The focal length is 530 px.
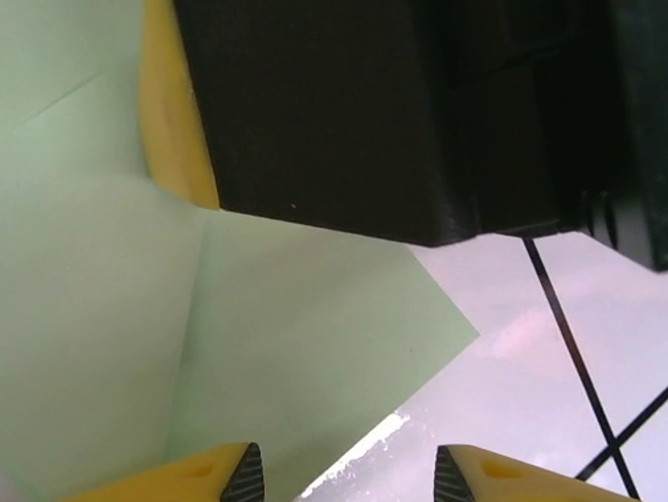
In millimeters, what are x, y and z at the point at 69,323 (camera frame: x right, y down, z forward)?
(-52, 14, 103)

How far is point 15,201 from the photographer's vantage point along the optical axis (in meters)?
0.10

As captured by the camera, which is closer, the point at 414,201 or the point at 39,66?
the point at 414,201

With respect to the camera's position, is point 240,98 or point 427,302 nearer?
point 240,98

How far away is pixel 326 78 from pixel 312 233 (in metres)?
0.06

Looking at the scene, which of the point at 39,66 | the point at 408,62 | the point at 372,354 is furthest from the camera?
the point at 372,354

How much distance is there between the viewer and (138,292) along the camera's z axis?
0.356 ft

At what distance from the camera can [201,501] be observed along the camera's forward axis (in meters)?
0.07

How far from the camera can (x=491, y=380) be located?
143 millimetres

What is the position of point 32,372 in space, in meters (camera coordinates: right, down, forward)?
(-0.058, 0.023, 0.099)

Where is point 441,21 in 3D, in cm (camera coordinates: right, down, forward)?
(1.3, -2.8, 6.5)

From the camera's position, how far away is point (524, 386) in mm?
148

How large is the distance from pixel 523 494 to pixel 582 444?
0.340 feet

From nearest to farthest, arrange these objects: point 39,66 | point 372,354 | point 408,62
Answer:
point 408,62
point 39,66
point 372,354

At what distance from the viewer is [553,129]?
0.06m

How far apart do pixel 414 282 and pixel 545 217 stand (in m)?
0.07

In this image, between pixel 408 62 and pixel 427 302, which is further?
pixel 427 302

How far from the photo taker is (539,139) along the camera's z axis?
2.50 inches

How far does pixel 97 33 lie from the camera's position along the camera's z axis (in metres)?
0.11

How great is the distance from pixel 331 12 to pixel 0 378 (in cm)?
8.7

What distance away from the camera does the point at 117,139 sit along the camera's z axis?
11.0cm
